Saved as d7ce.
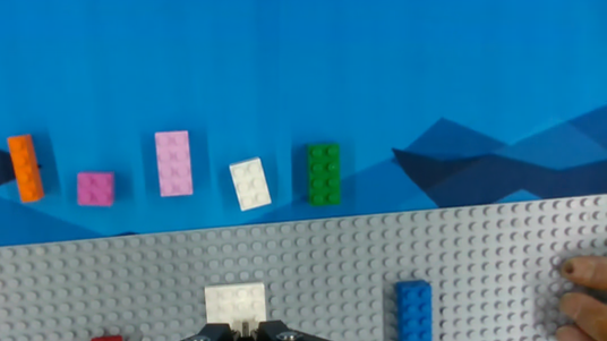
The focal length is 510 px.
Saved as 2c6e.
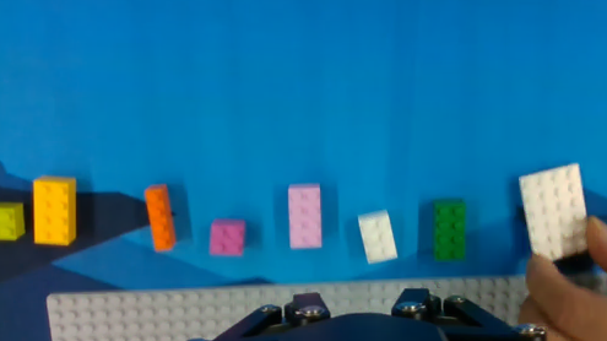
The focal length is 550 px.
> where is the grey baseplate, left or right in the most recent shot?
left
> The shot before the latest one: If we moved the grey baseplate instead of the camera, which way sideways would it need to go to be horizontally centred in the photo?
right
